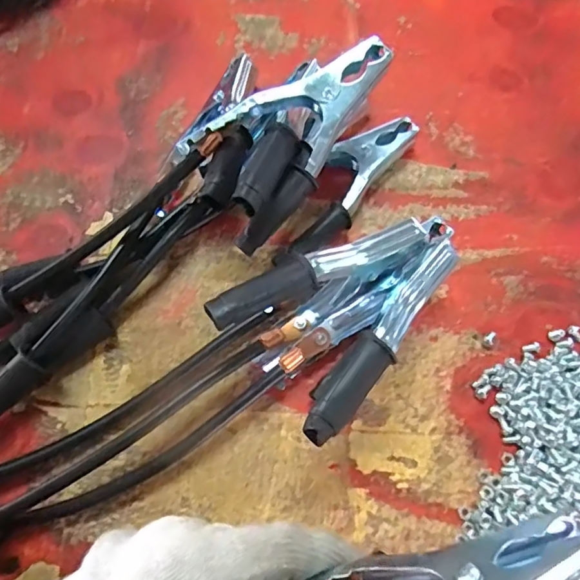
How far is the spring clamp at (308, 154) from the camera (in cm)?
30.0
